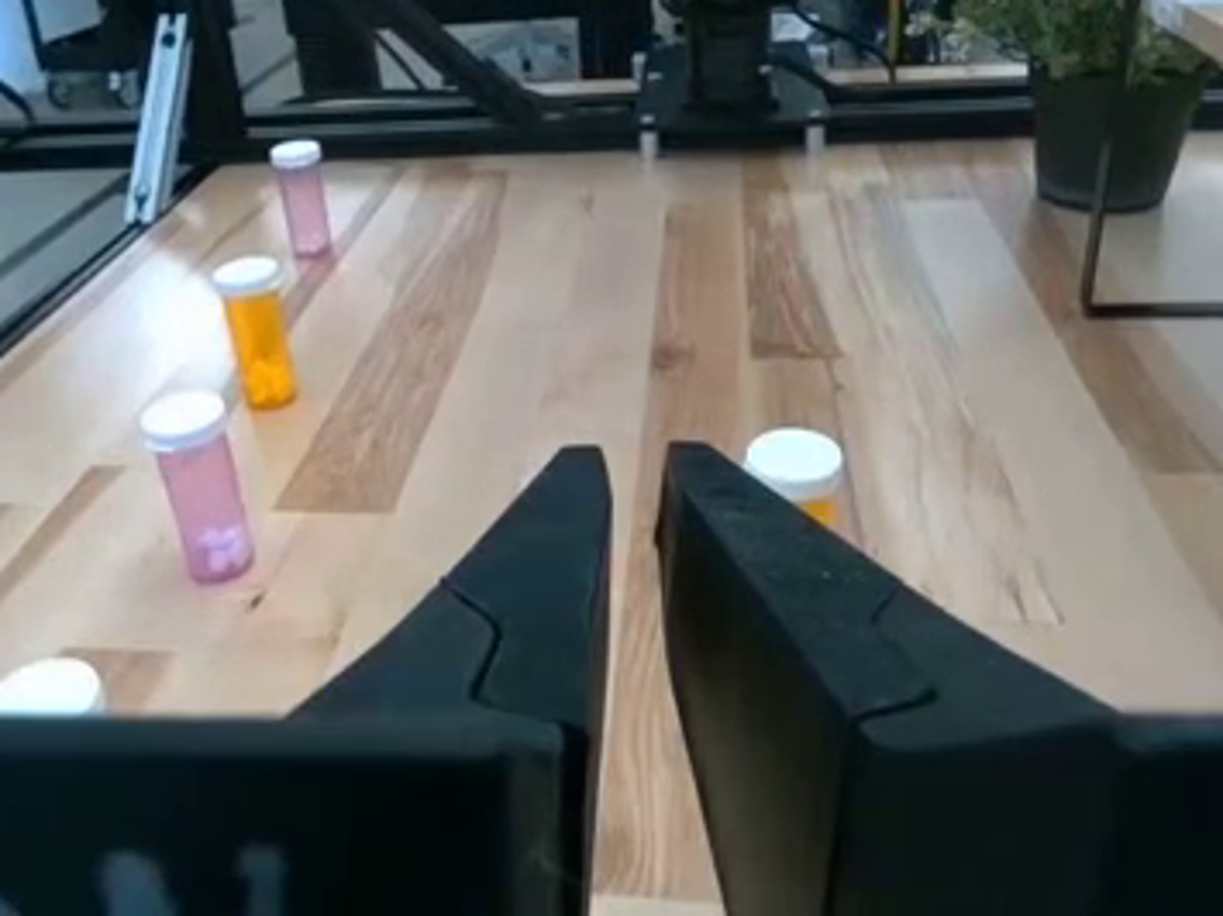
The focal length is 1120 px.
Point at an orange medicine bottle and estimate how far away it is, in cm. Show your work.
Pixel: (246, 280)
Opposite edges: (242, 258), (278, 405)
Span in the image = √((278 − 242)² + (405 − 258)²) = 151 px
True span ≈ 6.6 cm
Distance from the camera = focal length × true span / span in the image = 1120 × 6.6 / 151 = 49.0 cm
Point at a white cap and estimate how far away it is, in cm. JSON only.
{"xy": [46, 676], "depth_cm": 26.0}
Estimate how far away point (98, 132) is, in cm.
84.3
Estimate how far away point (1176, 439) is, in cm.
41.2
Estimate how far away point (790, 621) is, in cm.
7.1
